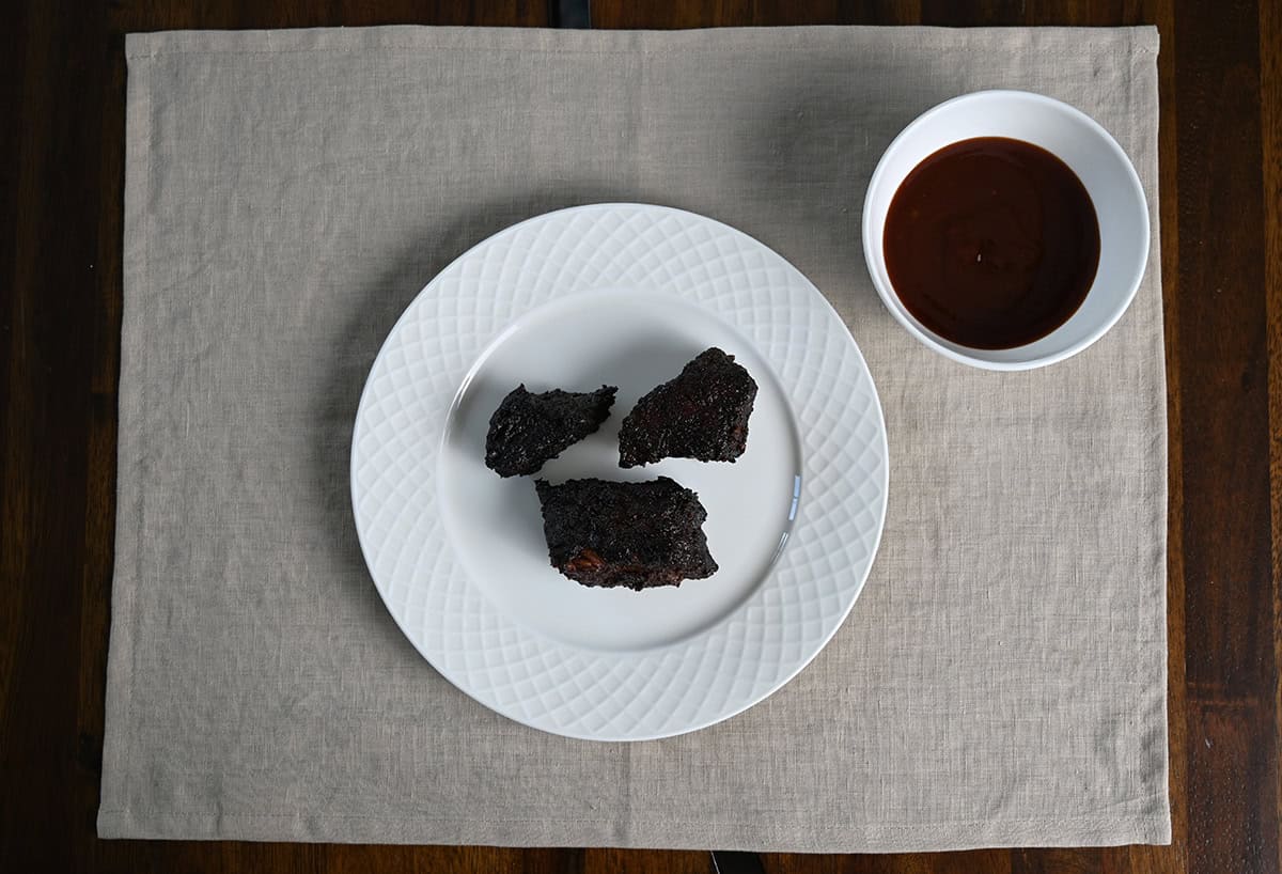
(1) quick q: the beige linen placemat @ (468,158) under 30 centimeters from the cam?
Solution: no
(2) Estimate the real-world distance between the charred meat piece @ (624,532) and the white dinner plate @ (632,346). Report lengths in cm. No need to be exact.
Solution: 9
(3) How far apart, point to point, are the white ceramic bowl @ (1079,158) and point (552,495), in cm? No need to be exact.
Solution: 28
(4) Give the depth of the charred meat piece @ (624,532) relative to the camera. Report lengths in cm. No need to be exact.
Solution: 54
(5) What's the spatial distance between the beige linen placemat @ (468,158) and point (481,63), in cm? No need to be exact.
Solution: 5
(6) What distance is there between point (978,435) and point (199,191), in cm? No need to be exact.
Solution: 39
